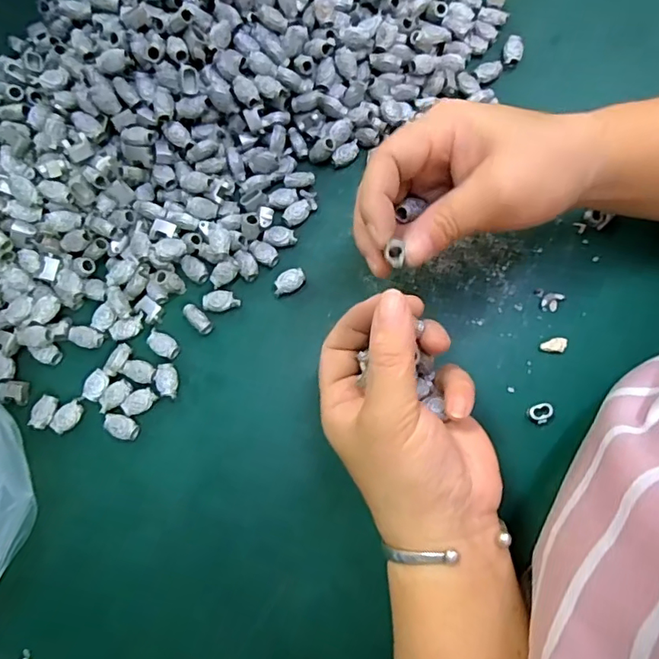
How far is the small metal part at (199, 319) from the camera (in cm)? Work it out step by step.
Edge pixels: (184, 305), (210, 332)
Physical size ≈ 2.3 cm
Size in pixels = √((210 − 184)² + (332 − 305)²) = 37 px
Focal length ≈ 510 px
Distance = focal length × physical size ÷ size in pixels = 510 × 2.3 ÷ 37 = 31.7 cm
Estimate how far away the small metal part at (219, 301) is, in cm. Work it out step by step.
Edge pixels: (202, 301), (240, 301)
Physical size ≈ 2.4 cm
Size in pixels = 240 − 202 = 38 px
Distance = focal length × physical size ÷ size in pixels = 510 × 2.4 ÷ 38 = 32.2 cm
